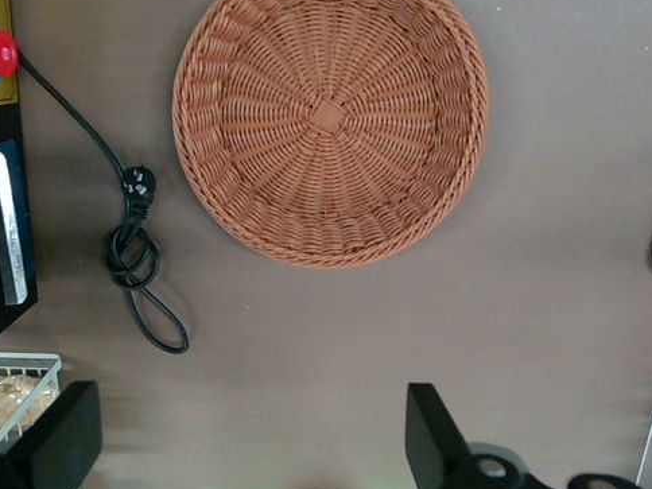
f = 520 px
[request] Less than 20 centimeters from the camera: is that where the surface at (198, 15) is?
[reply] No
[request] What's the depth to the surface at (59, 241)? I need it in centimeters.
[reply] 57.6 centimeters
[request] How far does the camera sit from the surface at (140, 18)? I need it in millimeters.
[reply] 497 millimeters
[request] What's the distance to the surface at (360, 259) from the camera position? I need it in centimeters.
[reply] 52.8 centimeters
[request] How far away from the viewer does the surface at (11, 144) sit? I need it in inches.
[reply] 19.6 inches
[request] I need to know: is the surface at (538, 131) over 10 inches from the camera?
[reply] Yes
